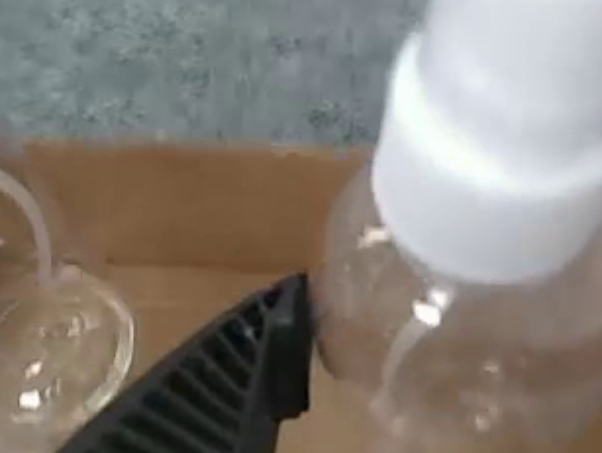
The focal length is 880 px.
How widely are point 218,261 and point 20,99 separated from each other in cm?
8.1

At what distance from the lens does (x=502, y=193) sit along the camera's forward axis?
3.01 inches

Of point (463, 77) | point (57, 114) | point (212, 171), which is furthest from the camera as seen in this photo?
point (57, 114)

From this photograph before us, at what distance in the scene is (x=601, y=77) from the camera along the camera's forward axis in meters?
0.07

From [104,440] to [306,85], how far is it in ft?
0.52

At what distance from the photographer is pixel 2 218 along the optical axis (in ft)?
0.61

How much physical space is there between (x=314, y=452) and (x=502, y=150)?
0.431ft

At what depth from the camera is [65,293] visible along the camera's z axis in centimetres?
21.3

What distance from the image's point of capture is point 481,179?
7.6cm

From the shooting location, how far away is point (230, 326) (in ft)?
0.38

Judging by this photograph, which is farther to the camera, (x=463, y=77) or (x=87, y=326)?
(x=87, y=326)

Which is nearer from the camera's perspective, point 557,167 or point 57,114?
point 557,167

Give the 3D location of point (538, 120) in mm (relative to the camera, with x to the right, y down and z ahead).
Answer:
(20, -9, 71)

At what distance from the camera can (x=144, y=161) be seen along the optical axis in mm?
177

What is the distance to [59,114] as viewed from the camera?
24.5 centimetres

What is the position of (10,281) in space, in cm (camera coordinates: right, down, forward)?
(-6.3, 1.1, 20.6)

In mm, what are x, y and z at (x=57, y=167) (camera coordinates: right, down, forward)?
(-48, -12, 183)

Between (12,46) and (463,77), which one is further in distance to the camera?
(12,46)

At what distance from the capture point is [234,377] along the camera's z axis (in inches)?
4.36

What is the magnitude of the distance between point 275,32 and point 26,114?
70mm

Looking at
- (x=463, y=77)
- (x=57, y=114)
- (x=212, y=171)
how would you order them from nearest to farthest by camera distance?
(x=463, y=77), (x=212, y=171), (x=57, y=114)

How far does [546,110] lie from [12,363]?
0.17 metres

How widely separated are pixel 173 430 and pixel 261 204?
88 mm
